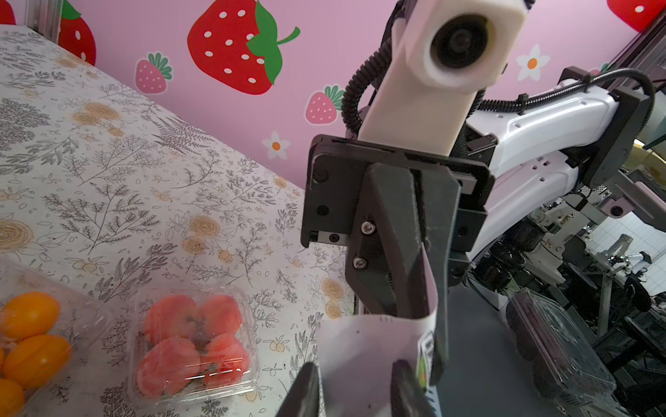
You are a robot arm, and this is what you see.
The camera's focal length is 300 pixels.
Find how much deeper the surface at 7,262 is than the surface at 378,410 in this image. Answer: By about 0.189m.
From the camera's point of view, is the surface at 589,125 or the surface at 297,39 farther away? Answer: Probably the surface at 297,39.
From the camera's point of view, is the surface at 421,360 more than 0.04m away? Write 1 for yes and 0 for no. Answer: 1
